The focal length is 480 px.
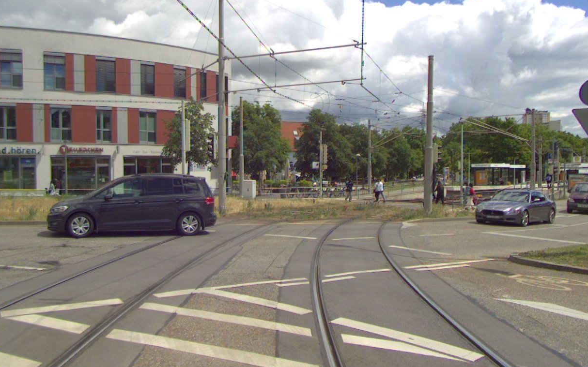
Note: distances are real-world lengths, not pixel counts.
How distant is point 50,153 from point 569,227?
112ft

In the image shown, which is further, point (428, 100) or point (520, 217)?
point (428, 100)

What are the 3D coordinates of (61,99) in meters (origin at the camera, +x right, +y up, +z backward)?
(-18.53, 6.41, -36.18)

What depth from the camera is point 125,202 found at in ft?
39.3

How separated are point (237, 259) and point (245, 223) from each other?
286 inches

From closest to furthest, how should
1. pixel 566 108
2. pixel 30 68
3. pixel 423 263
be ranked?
1. pixel 423 263
2. pixel 566 108
3. pixel 30 68

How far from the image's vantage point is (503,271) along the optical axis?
351 inches

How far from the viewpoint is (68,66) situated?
1432 inches

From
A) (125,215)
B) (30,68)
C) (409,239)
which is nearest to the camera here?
(125,215)

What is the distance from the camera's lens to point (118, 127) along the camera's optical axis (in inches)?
1526

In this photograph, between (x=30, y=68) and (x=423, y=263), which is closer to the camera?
(x=423, y=263)

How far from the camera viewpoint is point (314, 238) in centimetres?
1296

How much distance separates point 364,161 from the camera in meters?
57.1

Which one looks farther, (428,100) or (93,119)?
(93,119)

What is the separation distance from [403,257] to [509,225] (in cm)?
1097

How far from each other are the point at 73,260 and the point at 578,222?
21.8 m

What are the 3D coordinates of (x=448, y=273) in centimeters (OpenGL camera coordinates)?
(262, -150, -855)

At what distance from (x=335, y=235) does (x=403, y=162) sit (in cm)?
5205

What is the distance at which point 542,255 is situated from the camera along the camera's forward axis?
10.4 metres

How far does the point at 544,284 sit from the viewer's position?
26.2 ft

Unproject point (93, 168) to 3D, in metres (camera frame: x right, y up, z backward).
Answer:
(-16.52, 1.13, -37.70)

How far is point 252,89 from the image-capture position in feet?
69.6

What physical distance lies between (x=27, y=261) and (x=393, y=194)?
3849 cm
